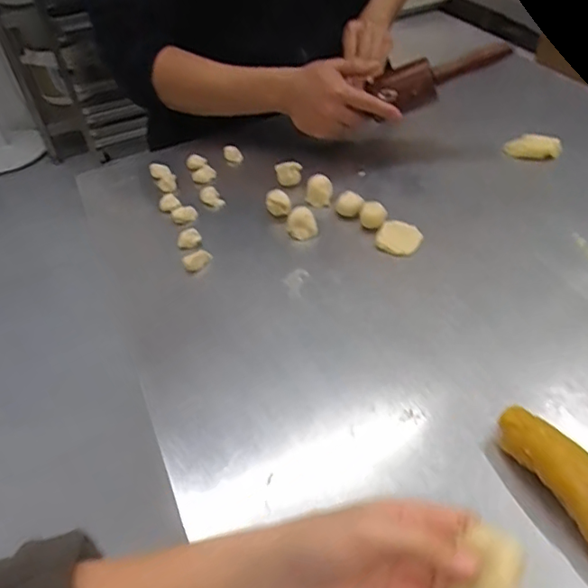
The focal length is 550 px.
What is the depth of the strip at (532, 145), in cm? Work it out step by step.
Edge pixels: (503, 147), (562, 147)
Physical span ≈ 8.1 cm
Apparent span = 562 − 503 = 59 px
Depth = focal length × physical span / apparent span = 550 × 8.1 / 59 = 75.5 cm
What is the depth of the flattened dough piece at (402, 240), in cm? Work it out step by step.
Edge pixels: (375, 237), (423, 237)
Physical span ≈ 5.6 cm
Apparent span = 423 − 375 = 48 px
Depth = focal length × physical span / apparent span = 550 × 5.6 / 48 = 64.2 cm
